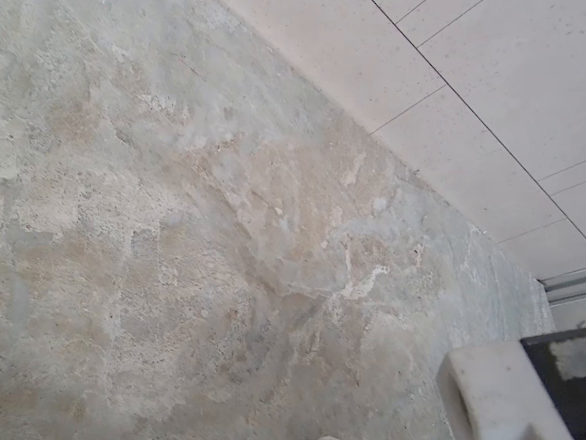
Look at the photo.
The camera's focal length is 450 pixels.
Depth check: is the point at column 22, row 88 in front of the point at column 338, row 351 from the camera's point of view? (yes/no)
Yes.

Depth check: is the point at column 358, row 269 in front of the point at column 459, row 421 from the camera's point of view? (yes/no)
No.

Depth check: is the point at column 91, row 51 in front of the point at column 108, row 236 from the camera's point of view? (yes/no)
No.

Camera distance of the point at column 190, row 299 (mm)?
I'd estimate 254 mm.

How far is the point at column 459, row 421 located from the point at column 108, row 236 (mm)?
Just about 168 mm.

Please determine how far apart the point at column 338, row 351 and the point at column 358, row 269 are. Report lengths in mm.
Roughly 89 mm in a straight line.

